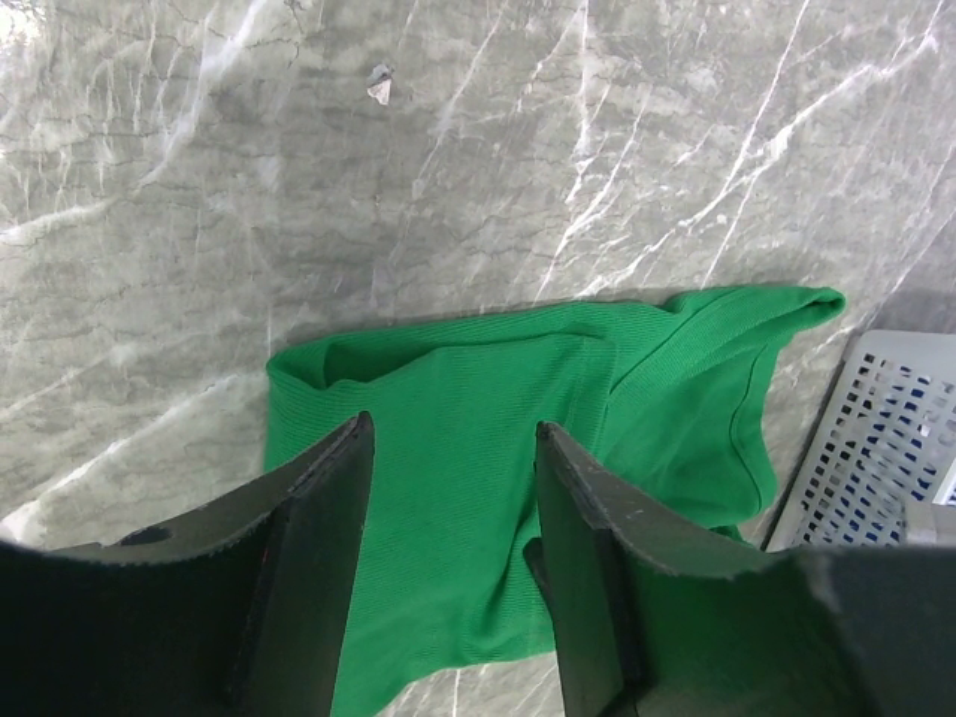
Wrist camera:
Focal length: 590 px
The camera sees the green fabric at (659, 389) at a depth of 30.8 centimeters.
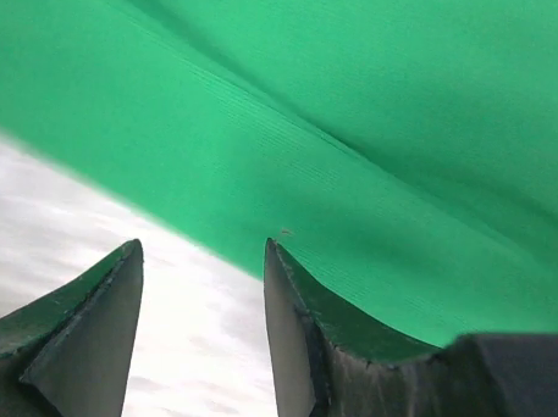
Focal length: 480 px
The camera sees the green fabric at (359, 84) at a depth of 19.1 centimeters.
